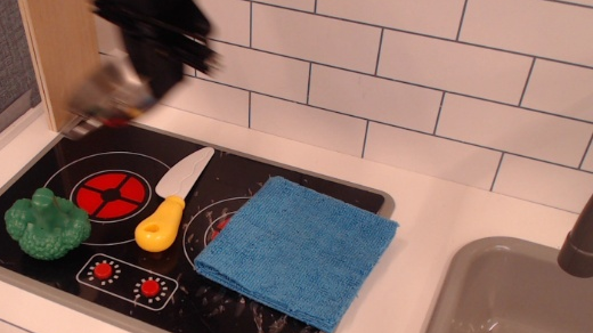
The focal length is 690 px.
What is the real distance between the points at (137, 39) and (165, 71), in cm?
2.7
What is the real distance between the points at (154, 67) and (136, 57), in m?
0.02
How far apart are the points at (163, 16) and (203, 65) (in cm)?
3.5
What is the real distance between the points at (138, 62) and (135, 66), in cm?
0.6
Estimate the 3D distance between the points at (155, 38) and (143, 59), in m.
0.04
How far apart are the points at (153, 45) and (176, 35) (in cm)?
1.5
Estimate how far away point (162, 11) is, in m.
0.40
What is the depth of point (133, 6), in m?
0.40
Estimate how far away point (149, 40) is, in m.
0.41
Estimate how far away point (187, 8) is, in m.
0.40
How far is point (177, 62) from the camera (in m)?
0.44
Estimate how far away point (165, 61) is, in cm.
42.1
